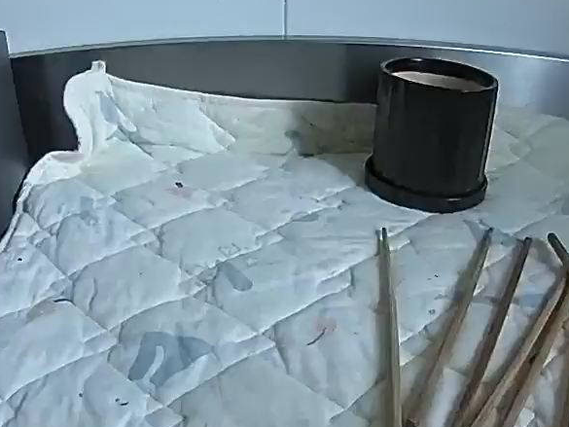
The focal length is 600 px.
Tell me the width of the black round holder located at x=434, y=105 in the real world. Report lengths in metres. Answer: 0.098
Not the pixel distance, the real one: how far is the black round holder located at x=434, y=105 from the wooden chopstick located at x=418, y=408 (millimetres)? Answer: 260
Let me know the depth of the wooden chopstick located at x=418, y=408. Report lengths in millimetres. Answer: 313
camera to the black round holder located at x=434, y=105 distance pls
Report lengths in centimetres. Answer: 45.6
